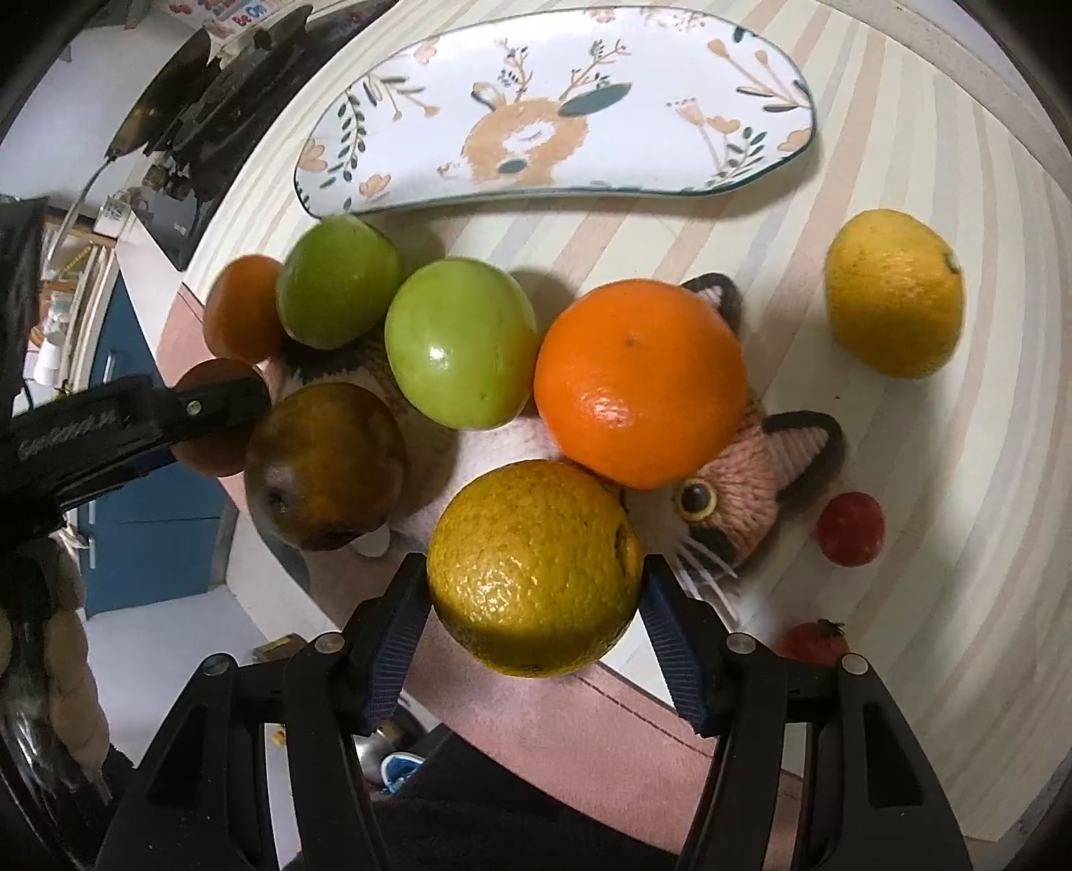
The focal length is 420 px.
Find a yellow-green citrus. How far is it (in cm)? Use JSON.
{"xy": [534, 567], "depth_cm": 8.9}
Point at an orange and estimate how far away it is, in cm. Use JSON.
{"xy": [639, 381], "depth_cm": 10.0}
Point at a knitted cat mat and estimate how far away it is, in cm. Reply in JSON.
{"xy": [750, 482], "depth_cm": 13.3}
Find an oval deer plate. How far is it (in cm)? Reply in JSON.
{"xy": [670, 161], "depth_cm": 13.3}
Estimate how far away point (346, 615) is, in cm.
18.4
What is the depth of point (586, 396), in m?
0.106
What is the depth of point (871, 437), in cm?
11.7
